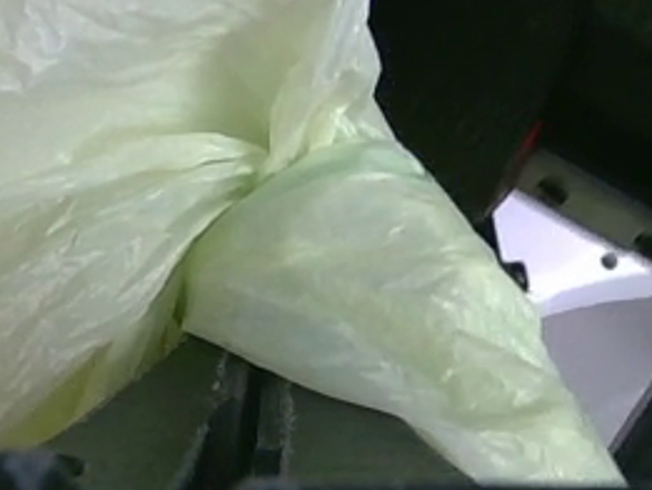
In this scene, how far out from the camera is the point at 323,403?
94 mm

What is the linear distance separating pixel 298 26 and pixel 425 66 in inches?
1.95

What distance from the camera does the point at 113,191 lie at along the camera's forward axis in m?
0.123

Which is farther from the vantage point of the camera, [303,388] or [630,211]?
[630,211]

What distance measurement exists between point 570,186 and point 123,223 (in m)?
0.092

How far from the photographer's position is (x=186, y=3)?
130 millimetres

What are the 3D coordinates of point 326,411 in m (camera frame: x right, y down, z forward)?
(0.000, 0.015, 0.092)

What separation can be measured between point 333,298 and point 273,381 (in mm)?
12

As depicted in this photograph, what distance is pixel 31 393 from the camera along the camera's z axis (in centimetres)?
11.9

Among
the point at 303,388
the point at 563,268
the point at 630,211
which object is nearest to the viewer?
the point at 303,388

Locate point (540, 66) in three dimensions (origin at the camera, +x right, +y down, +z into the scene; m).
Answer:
(0.036, -0.030, 0.161)

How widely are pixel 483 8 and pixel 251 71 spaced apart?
51mm

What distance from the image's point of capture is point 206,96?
0.131m

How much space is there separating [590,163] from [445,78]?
3.1cm

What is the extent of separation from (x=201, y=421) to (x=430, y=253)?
0.112 ft

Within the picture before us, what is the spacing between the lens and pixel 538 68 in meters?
0.162

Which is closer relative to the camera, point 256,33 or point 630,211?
point 256,33

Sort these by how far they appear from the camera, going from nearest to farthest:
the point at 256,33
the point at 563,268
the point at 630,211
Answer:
the point at 256,33
the point at 630,211
the point at 563,268

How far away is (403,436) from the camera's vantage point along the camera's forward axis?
73 millimetres

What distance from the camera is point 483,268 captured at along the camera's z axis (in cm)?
11.0

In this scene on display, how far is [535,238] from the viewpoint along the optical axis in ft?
1.370

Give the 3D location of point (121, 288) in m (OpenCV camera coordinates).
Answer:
(-0.025, 0.005, 0.121)
